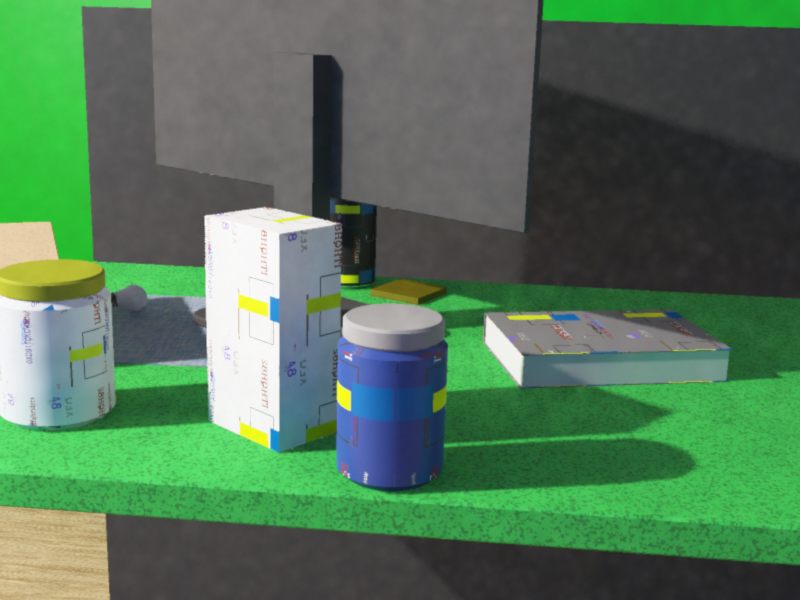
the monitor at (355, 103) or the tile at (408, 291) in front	the monitor
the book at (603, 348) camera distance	96.9 cm
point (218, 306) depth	81.9 cm
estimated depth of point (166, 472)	75.9 cm
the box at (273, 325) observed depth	77.5 cm
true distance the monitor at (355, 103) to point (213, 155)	22.5 cm
